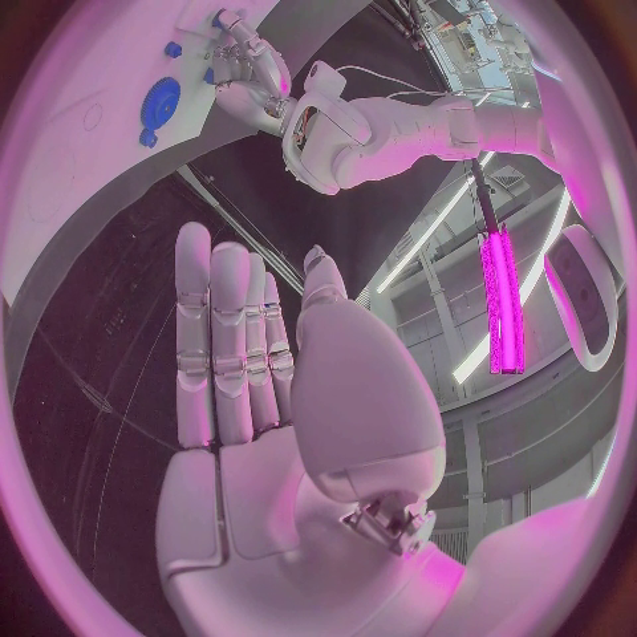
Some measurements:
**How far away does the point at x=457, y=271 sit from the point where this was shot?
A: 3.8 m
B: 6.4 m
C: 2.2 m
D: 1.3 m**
C

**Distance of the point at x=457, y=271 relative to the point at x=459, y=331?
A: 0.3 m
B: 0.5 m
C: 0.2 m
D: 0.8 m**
D

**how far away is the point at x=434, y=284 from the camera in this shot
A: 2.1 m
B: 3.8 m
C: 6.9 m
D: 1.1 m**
A

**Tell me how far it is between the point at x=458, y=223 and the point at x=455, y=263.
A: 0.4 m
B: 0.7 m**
B

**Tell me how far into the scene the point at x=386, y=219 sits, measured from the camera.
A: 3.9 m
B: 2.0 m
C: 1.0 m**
C

